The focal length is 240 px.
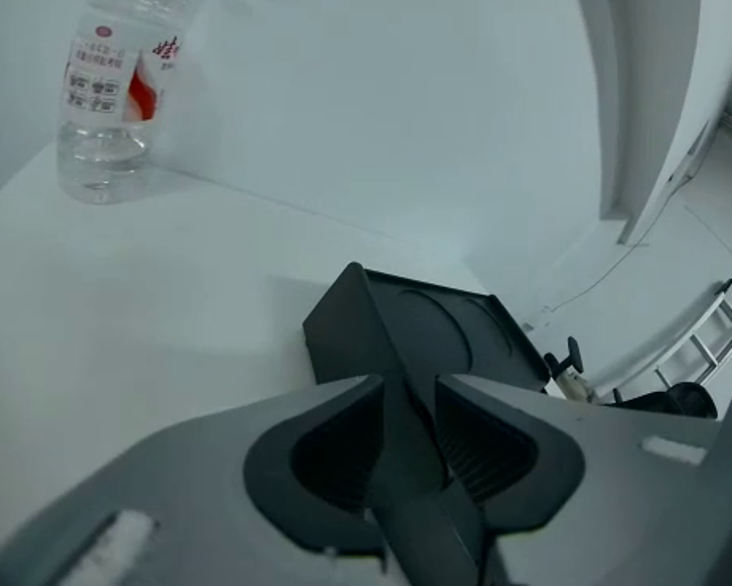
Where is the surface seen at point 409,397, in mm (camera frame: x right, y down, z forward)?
(21, 52, 115)

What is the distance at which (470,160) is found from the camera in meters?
0.334

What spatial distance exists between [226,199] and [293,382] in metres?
0.203

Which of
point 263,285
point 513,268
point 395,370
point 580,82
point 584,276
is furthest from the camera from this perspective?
point 584,276

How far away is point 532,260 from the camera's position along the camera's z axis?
87.4cm

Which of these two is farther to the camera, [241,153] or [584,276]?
[584,276]

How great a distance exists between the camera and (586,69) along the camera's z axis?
0.214 meters

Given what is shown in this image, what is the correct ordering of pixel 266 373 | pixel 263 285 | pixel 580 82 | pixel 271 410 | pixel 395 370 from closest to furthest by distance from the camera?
1. pixel 271 410
2. pixel 395 370
3. pixel 266 373
4. pixel 263 285
5. pixel 580 82

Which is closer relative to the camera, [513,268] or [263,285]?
[263,285]

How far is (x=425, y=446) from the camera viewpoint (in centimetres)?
10.2

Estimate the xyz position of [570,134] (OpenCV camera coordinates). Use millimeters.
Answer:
(450, -348, 348)

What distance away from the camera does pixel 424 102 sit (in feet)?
0.772

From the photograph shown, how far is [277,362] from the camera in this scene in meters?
0.168

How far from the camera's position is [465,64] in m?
0.200

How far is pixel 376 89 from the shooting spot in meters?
0.209

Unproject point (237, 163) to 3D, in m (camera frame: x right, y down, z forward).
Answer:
(-0.144, -0.136, 0.229)

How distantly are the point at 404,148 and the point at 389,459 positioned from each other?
12.97 inches

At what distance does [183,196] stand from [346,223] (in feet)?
0.716

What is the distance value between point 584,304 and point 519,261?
1160mm

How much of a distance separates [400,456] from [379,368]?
46 millimetres

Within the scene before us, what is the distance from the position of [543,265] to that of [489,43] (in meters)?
1.133

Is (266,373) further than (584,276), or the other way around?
(584,276)

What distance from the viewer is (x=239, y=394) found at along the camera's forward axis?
0.140 m
